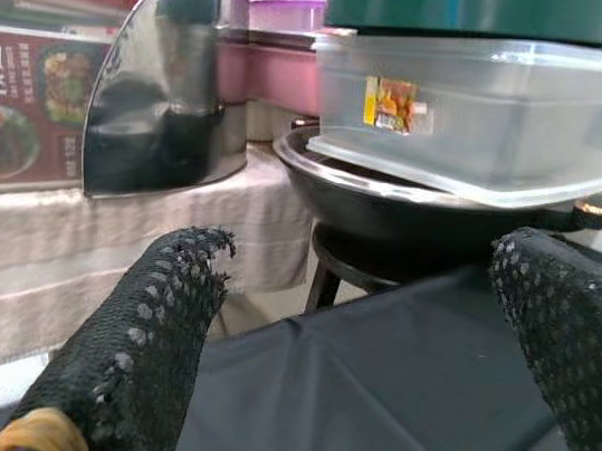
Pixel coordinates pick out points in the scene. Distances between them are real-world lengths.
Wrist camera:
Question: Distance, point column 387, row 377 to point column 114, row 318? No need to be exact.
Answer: about 0.29 meters

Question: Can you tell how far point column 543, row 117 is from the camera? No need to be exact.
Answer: about 0.42 meters

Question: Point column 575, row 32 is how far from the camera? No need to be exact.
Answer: about 0.40 meters

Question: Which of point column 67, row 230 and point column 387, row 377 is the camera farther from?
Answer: point column 67, row 230

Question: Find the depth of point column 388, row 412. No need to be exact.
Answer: about 0.29 meters

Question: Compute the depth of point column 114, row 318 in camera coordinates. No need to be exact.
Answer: about 0.07 meters

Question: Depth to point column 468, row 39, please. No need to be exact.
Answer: about 0.42 meters

